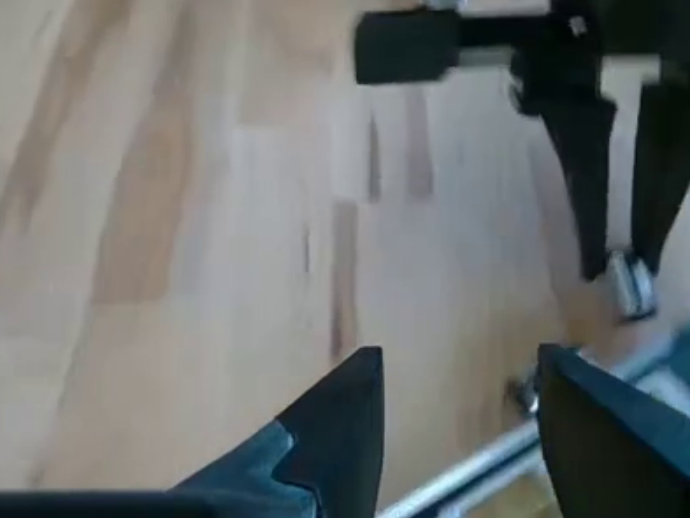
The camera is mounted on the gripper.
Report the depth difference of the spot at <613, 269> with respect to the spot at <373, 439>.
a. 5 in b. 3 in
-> a. 5 in
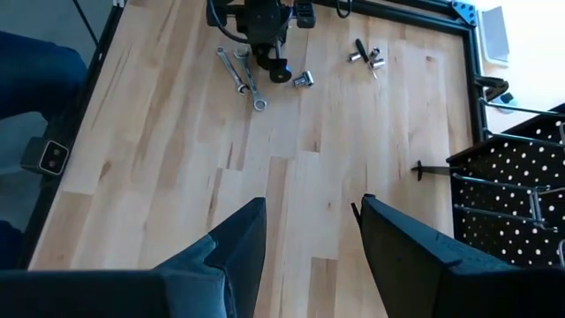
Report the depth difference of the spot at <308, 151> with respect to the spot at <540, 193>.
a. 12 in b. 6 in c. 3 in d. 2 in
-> b. 6 in
